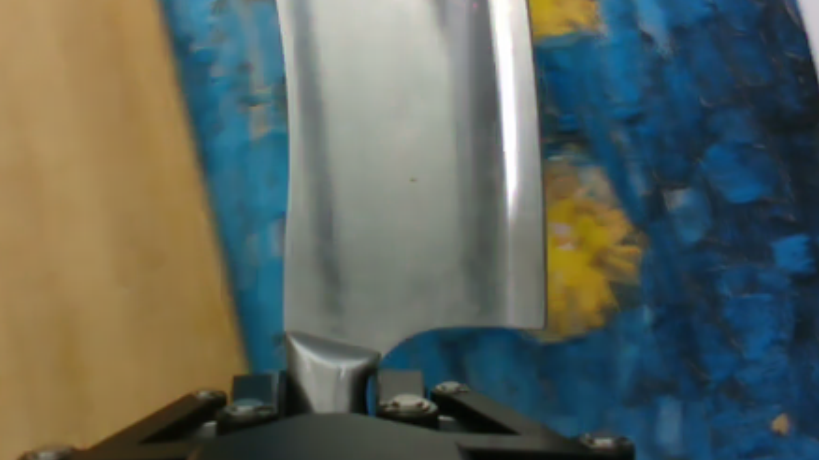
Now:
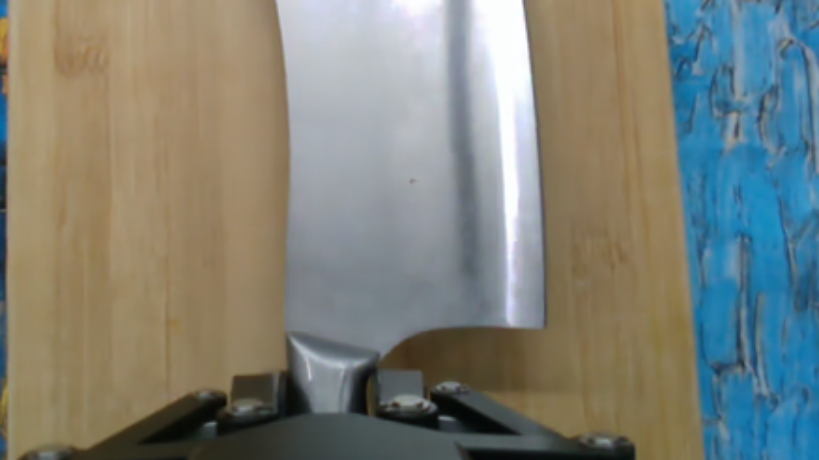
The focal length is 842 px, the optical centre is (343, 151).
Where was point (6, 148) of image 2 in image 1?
out of view
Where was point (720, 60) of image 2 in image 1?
[240, 58]
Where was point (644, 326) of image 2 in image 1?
[185, 318]
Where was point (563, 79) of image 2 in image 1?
[82, 103]
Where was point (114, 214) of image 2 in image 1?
out of view
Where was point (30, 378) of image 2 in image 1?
out of view
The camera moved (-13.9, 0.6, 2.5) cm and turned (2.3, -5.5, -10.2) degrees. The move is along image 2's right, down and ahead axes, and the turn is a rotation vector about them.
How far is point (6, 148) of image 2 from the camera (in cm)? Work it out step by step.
Match in image 1: out of view, so can't triangulate
Depth: about 31.2 cm
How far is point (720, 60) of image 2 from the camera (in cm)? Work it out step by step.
Match in image 1: (240, 58)
Lens distortion: small
Corrected for the turn = (240, 58) rotated by (-2.3, 5.5, 10.2) degrees = (336, 83)
Disparity in x = 336 - 720 = -384 px
Pixels from centre = 336 - 343 = -7 px
Depth = (focal length * move right - pixels from centre * move ahead) / disparity = (842 * (-13.9) - (-7) * 2.5) / (-384) = (-11703.8 - (-17.5)) / (-384) = -11686.3 / (-384) = 30.4 cm
